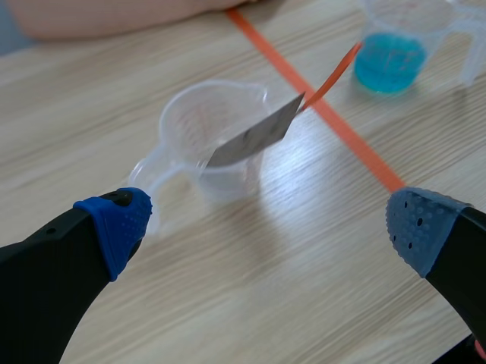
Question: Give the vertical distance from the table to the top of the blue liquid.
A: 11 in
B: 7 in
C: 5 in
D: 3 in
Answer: D

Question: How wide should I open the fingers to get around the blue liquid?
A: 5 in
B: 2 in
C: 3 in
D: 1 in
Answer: C

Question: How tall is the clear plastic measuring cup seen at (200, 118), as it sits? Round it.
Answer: 3 in.

